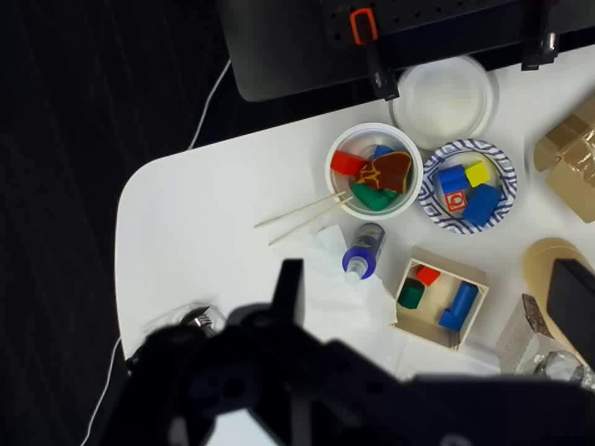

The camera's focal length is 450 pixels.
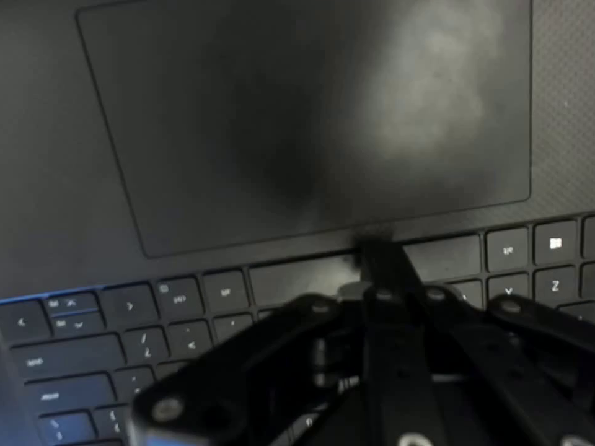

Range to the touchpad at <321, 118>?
It's 15.6 cm away.
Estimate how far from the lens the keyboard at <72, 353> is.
About 18.4 cm.
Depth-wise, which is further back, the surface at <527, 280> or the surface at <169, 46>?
That would be the surface at <527, 280>.
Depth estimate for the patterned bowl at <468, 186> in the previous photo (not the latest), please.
The camera is 69.2 cm from the patterned bowl at <468, 186> in the previous photo (not the latest).
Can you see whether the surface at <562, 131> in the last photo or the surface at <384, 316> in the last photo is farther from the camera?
My answer is the surface at <562, 131> in the last photo.
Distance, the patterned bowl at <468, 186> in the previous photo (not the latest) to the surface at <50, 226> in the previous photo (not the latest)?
179.3 cm or so.
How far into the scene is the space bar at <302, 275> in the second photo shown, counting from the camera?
Approximately 17.5 cm.
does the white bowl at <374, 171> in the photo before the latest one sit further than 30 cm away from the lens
yes
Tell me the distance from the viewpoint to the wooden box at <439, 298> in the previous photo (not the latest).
Estimated at 77.5 cm.
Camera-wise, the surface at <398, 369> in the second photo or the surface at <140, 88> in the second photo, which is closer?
The surface at <398, 369> in the second photo is closer to the camera.
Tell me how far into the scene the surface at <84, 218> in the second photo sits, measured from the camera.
I'd estimate 16.6 cm.
